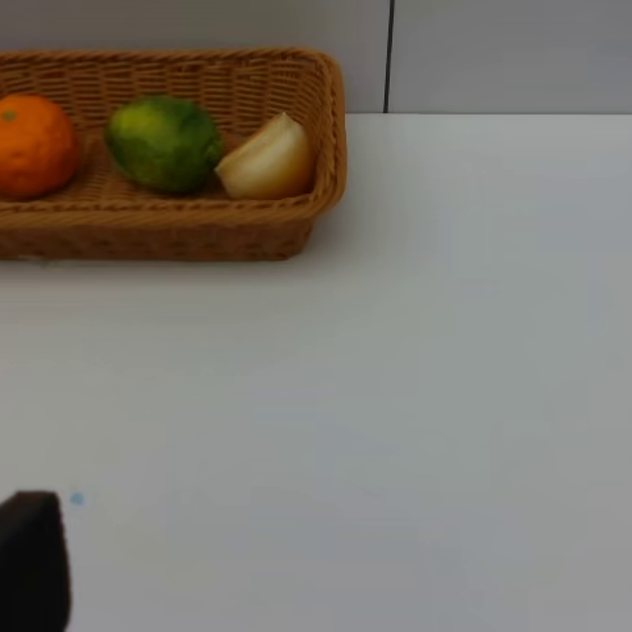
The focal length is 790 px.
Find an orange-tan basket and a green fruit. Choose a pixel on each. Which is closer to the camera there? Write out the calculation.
Orange-tan basket: pixel (102, 217), depth ≈ 48.3 cm
Green fruit: pixel (163, 141), depth ≈ 53.4 cm
Compare the depths: 48.3 < 53.4
Closer to the camera: orange-tan basket
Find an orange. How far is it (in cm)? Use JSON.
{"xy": [23, 145], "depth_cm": 53.4}
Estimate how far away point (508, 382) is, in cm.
47.3
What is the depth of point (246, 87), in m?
0.62
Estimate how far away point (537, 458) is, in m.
0.43
